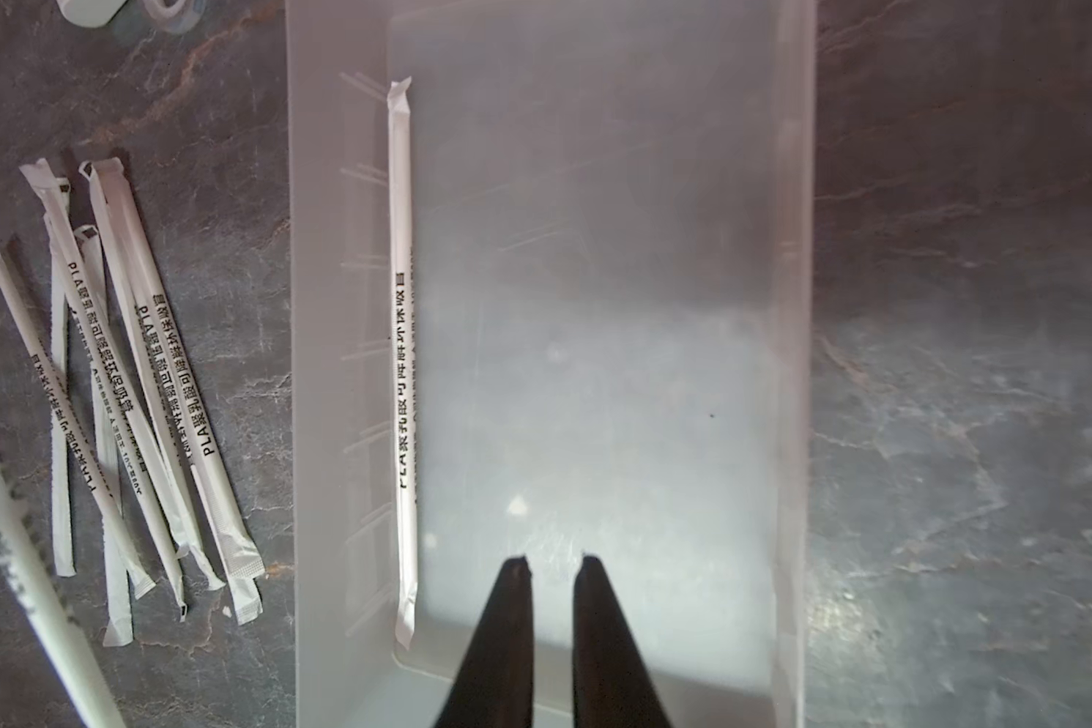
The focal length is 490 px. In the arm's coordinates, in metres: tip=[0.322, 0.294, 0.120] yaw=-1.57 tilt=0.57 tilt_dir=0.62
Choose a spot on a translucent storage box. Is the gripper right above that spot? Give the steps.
Translucent storage box: pixel (592, 16)
Spot straight below the gripper: (643, 447)
Offset right in the image ~ -0.021 m
Offset up in the image ~ 0.159 m
Image right, in the arm's axes = (cos(yaw), sin(yaw)) = (cos(-1.57), sin(-1.57)) = (0.001, -1.000)
Image up, in the arm's axes = (-sin(yaw), cos(yaw)) = (1.000, 0.001)
Move = offset right * image right + offset up * image up = -0.021 * (0.001, -1.000) + 0.159 * (1.000, 0.001) = (0.159, 0.021) m
New position = tip + move = (0.322, 0.294) + (0.159, 0.021) = (0.481, 0.315) m
Distance to move = sqrt(0.159**2 + 0.021**2) = 0.160 m
Lined up (within 0.02 m)? 0.160 >= 0.02, so no
